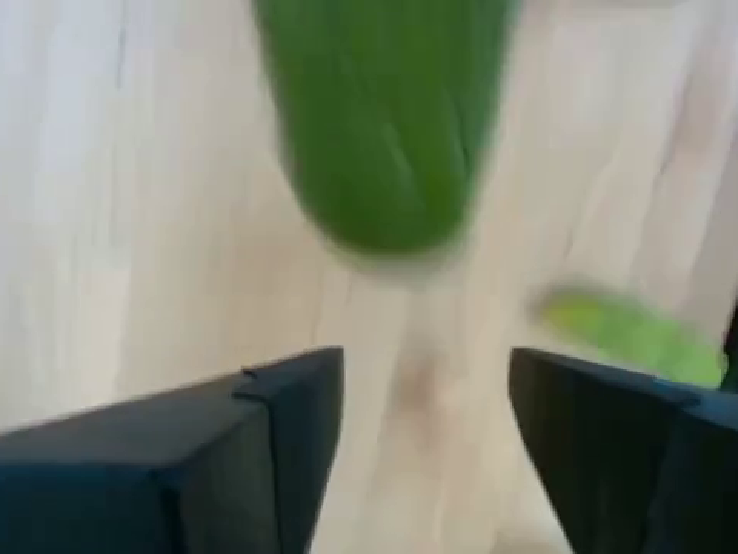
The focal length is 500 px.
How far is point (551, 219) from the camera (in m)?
0.303
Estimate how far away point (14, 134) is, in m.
0.221
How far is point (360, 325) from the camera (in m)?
0.277
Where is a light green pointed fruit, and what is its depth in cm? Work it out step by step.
Pixel: (594, 316)
Endpoints: (551, 293), (720, 380)
Apparent size = sqrt((720 - 551)^2 + (380 - 293)^2) = 190 px
True size ≈ 11.8 cm
Depth = focal length * true size / apparent size = 500 * 11.8 / 190 = 31.1 cm
